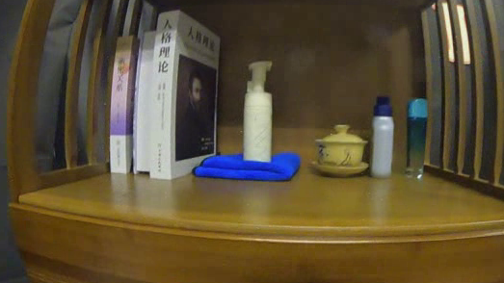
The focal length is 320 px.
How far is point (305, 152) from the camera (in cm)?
59.2
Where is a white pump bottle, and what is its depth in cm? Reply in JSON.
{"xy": [258, 117], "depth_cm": 48.1}
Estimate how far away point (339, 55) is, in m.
0.568
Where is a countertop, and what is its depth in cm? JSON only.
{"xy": [278, 204], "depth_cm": 30.3}
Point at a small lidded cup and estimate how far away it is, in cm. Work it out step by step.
Pixel: (341, 149)
Edges: (317, 150), (364, 150)
Apparent size = 364 - 317 = 47 px
True size ≈ 7.3 cm
Depth = focal length × true size / apparent size = 320 × 7.3 / 47 = 49.7 cm
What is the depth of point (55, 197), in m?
0.267
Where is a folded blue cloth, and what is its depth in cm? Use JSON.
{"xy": [248, 167], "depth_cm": 43.4}
